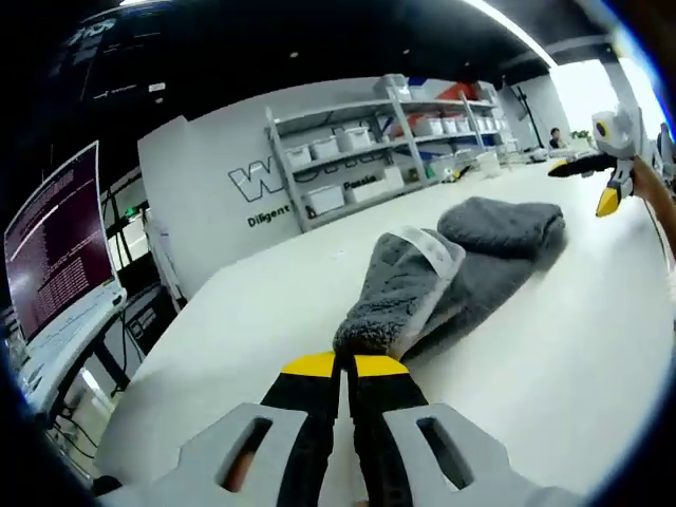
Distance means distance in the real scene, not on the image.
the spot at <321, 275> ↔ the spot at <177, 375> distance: 11.9 inches
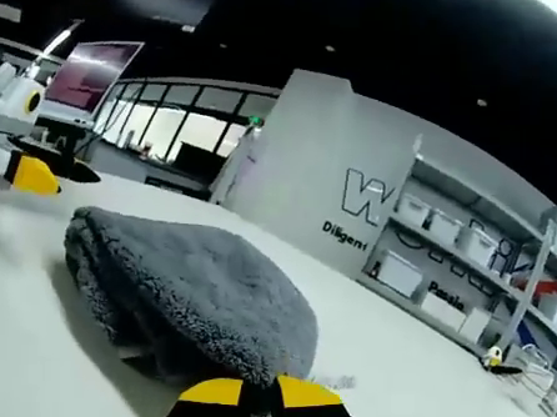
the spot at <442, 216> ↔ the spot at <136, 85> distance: 249.9 inches
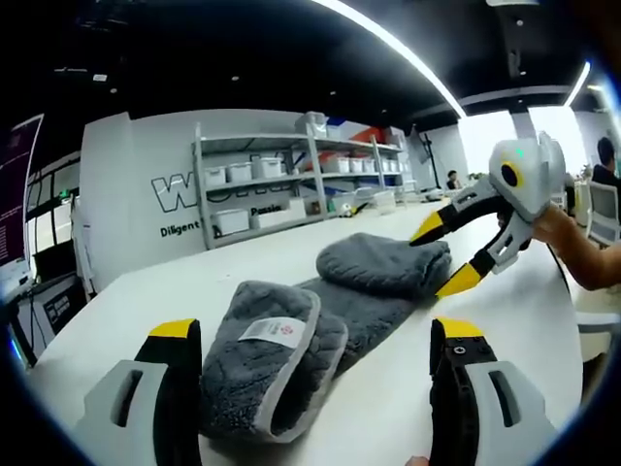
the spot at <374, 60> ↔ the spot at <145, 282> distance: 140.7 inches
